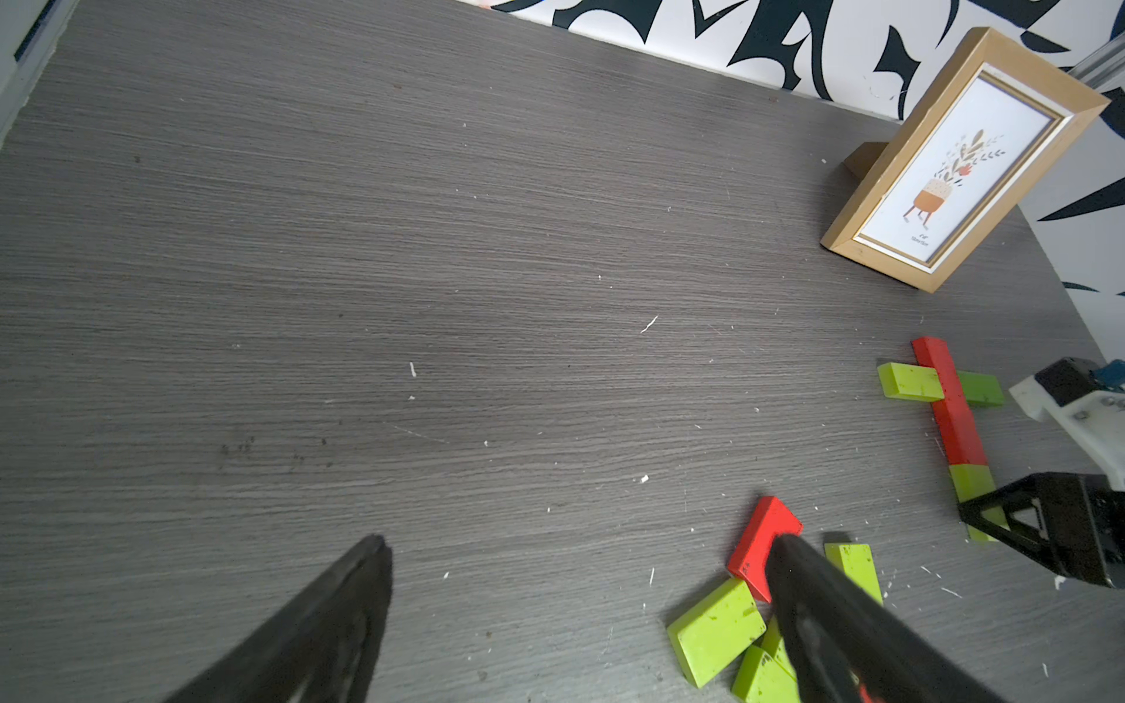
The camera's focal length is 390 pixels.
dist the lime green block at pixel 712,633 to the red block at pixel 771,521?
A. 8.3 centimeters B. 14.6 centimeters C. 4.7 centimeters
A

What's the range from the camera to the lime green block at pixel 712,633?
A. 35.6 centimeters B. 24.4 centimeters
B

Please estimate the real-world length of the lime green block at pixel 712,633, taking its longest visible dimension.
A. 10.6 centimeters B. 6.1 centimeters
B

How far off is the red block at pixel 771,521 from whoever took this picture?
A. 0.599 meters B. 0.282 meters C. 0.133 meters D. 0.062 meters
B

